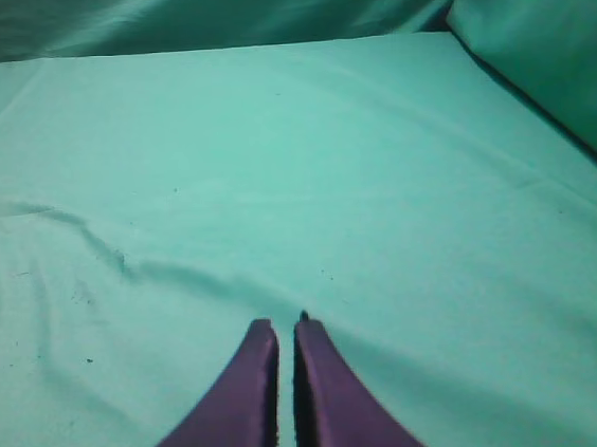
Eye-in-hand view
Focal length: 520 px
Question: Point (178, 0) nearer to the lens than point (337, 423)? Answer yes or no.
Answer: no

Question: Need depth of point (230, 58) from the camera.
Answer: approx. 60.4 centimeters

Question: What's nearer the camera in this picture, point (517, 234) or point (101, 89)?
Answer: point (517, 234)

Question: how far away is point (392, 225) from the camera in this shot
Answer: approx. 36.4 centimeters

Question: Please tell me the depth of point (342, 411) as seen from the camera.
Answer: approx. 8.0 centimeters

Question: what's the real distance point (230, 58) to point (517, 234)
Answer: approx. 39.5 centimeters

